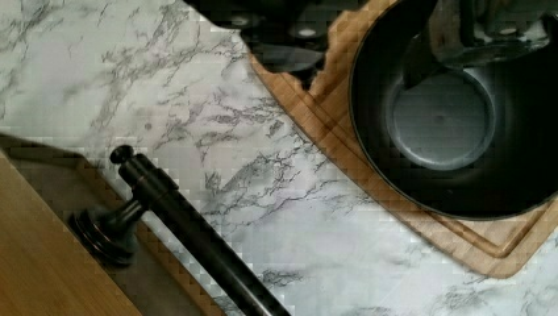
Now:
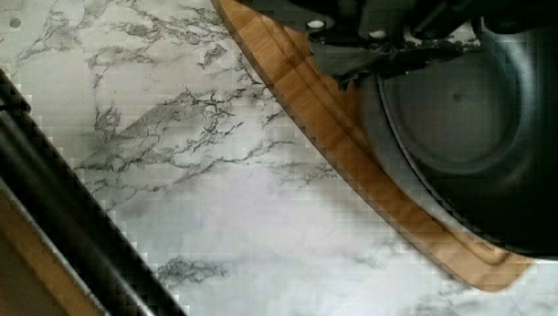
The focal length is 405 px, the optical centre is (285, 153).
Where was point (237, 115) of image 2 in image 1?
[296, 166]
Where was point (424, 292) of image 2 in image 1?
[451, 283]
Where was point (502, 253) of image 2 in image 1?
[505, 246]
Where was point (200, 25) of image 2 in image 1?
[264, 109]
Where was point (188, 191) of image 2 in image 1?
[269, 223]
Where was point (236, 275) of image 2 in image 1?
[309, 279]
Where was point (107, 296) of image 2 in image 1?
[235, 292]
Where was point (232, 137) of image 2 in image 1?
[294, 182]
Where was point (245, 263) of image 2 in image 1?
[314, 270]
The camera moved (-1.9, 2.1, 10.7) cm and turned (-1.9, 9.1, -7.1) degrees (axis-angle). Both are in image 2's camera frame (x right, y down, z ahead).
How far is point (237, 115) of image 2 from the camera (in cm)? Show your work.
In image 1: (296, 166)
Lens distortion: small
Corrected for the turn = (296, 166) rotated by (1.9, -9.1, 7.1) degrees = (231, 150)
Shift in y = 150 - 115 = 35 px
Pixels from centre = 150 - 153 = -3 px
Depth = (focal length * move down - pixels from centre * move ahead) / shift = (405 * 2.1 - (-3) * 10.7) / 35 = (850.5 - (-32.1)) / 35 = 882.6 / 35 = 25.2 cm
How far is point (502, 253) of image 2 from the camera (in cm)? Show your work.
In image 1: (505, 246)
Lens distortion: small
Corrected for the turn = (505, 246) rotated by (1.9, -9.1, 7.1) degrees = (416, 247)
Shift in x = 416 - 502 = -86 px
Pixels from centre = 416 - 285 = 131 px
Depth = (focal length * move right - pixels from centre * move ahead) / shift = (405 * (-1.9) - 131 * 10.7) / (-86) = (-769.5 - 1401.7) / (-86) = -2171.2 / (-86) = 25.2 cm
